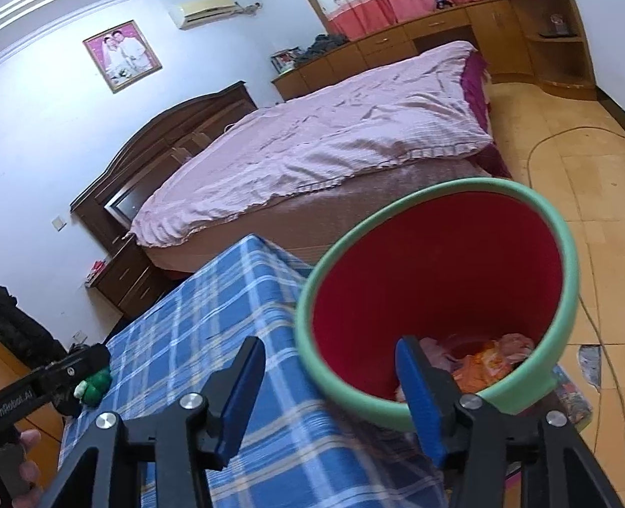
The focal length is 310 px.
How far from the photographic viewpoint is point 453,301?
1.234 feet

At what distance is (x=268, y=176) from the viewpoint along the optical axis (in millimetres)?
1017

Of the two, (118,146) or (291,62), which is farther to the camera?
(291,62)

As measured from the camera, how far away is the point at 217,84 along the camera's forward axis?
269.1 cm

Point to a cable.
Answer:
(599,336)

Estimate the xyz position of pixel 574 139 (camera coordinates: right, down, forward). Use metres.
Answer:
(1.345, -0.621, 1.075)

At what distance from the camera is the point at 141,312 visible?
1.766 meters

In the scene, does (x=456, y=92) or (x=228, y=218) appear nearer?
(x=456, y=92)

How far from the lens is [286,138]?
4.528 ft

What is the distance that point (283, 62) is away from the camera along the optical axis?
319.8 centimetres

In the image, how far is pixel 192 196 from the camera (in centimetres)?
146.7

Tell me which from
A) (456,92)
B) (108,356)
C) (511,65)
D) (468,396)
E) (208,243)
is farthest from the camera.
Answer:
(511,65)

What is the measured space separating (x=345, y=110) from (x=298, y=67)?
90.74 inches

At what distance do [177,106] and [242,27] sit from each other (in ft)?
5.125

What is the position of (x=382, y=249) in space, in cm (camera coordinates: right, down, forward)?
(7.9, -0.6, 34.2)

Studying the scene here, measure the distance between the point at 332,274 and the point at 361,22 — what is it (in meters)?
3.207

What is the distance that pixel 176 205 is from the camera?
158.5 cm

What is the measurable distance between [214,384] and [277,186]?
90.7cm
